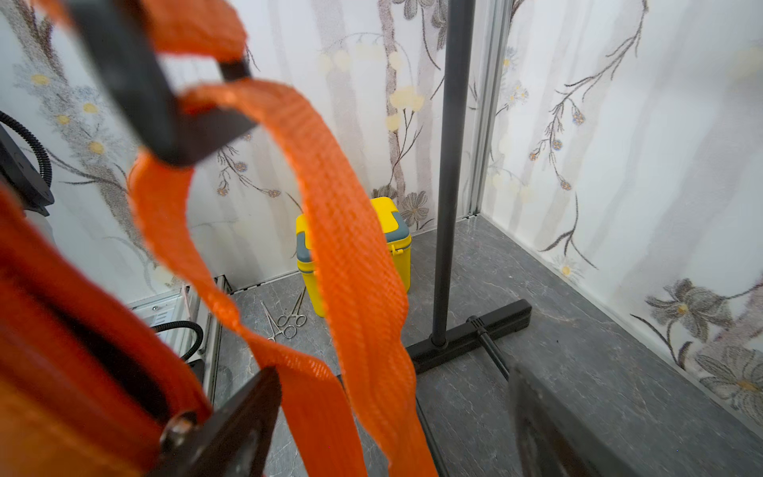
Is the yellow box at pixel (396, 231) further left than the gripper is?
Answer: No
